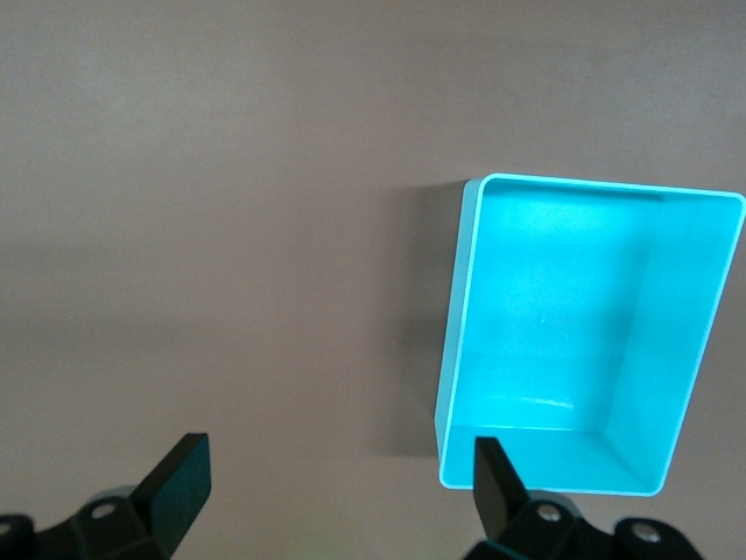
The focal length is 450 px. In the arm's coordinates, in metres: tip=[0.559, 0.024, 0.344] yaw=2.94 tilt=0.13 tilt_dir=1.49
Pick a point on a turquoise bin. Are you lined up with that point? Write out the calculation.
Turquoise bin: at (589, 282)
Spot straight below the gripper: (357, 258)
Error right in the picture ≈ 0.265 m
Error up in the picture ≈ -0.032 m
Picture right, in the arm's axes = (cos(yaw), sin(yaw)) = (cos(2.94), sin(2.94)) = (-0.980, 0.200)
Picture up, in the arm's axes = (-sin(yaw), cos(yaw)) = (-0.200, -0.980)
Move = error right × picture right + error up × picture up = 0.265 × (-0.980, 0.200) + (-0.032) × (-0.200, -0.980) = (-0.253, 0.084) m
Target = tip + move = (0.559, 0.024) + (-0.253, 0.084) = (0.306, 0.108) m
Distance to move = √((-0.253)² + 0.084²) = 0.267 m
Lined up (within 0.02 m)? 0.267 ≥ 0.02, so no
